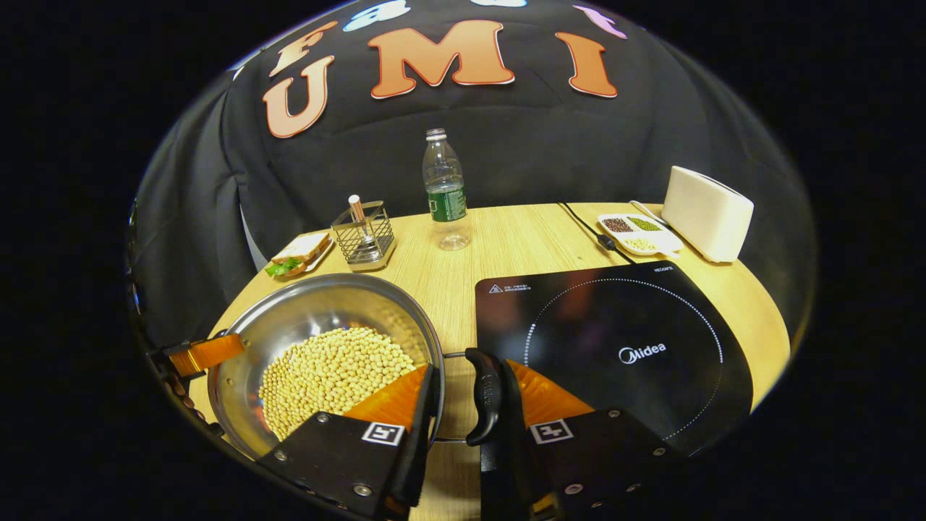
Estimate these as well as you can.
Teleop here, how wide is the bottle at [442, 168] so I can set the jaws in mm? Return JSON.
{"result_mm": 61}
